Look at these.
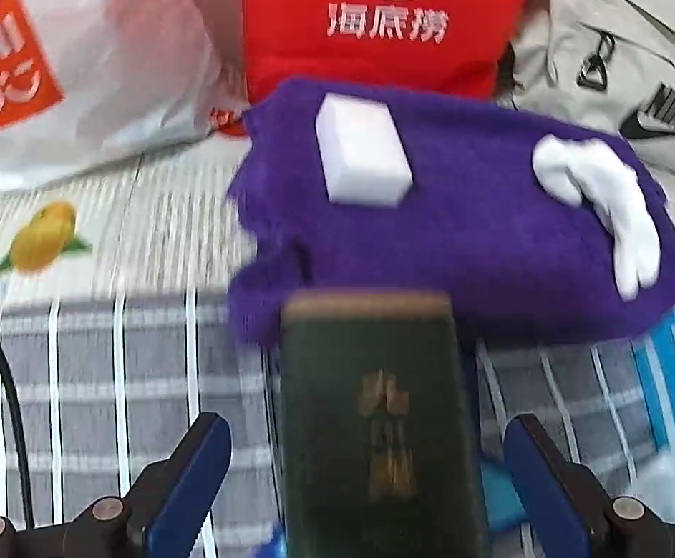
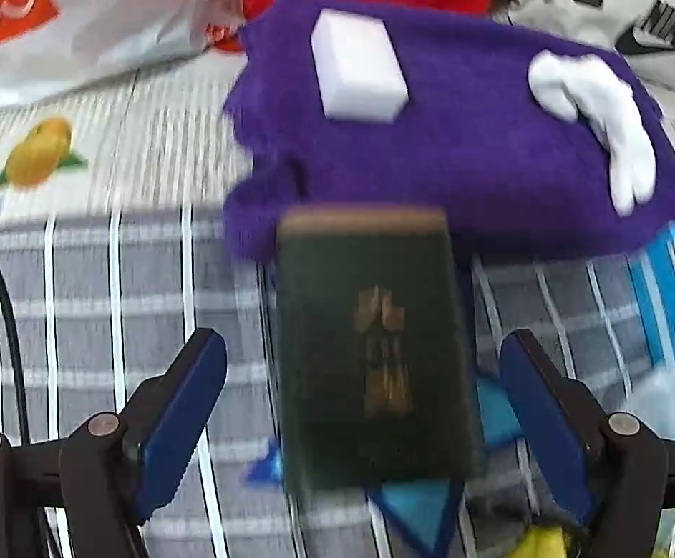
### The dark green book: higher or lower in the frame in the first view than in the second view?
Lower.

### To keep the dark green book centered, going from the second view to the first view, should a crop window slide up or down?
Down.

